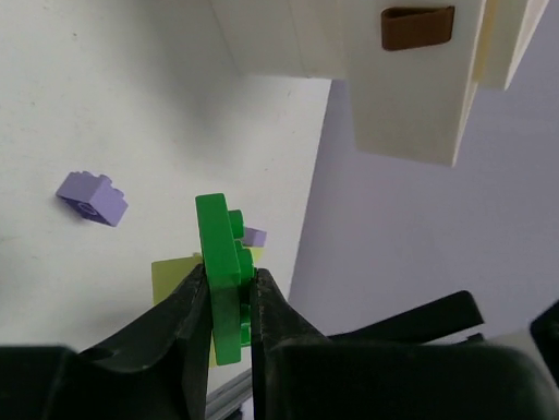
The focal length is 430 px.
Distance between pixel [113, 45] and pixel [39, 244] please
Give it in centimeters. Leave out the unit. 14.7
I'd like the distance from the camera to pixel [64, 95]. Give it in centimeters. Leave out the unit. 26.6
Tell me if pixel [113, 45] is nearer to the camera than 20 centimetres. True or false? false
Measure pixel [262, 24] to pixel [317, 9], straight line. Give it in centimeters. Leave out the unit. 5.9
